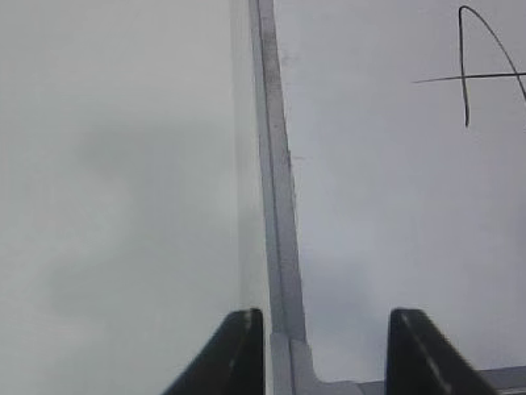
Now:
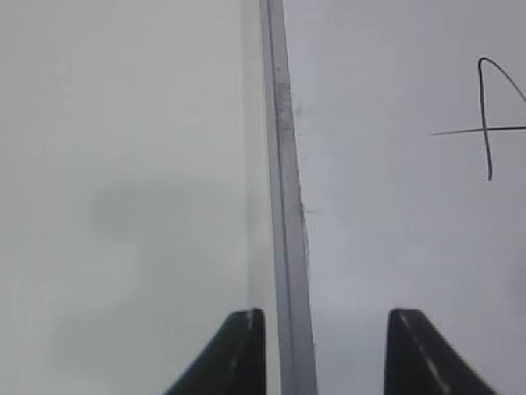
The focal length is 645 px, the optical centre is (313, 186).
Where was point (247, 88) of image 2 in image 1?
[234, 37]
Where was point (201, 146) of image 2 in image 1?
[191, 95]
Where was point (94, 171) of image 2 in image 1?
[87, 119]
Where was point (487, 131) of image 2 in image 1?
[465, 78]
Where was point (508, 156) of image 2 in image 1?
[485, 102]
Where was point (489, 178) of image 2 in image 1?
[466, 124]
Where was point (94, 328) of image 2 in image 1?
[95, 267]
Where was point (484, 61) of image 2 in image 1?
[464, 9]
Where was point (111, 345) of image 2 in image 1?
[112, 283]
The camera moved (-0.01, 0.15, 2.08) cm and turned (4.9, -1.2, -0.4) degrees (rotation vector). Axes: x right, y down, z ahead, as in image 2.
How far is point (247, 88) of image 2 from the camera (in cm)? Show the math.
In image 1: (234, 37)
Lens distortion: small
Corrected for the turn = (234, 37) rotated by (-4.9, 1.2, 0.4) degrees = (250, 94)
Parallax in y = 94 - 88 = 6 px, too small to triangulate
Estimated depth ≈ 45.6 cm
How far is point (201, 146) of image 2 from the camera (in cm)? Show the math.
In image 1: (191, 95)
Lens distortion: small
Corrected for the turn = (191, 95) rotated by (-4.9, 1.2, 0.4) degrees = (206, 150)
Parallax in x = 206 - 201 = 5 px, too small to triangulate
Estimated depth ≈ 42.5 cm
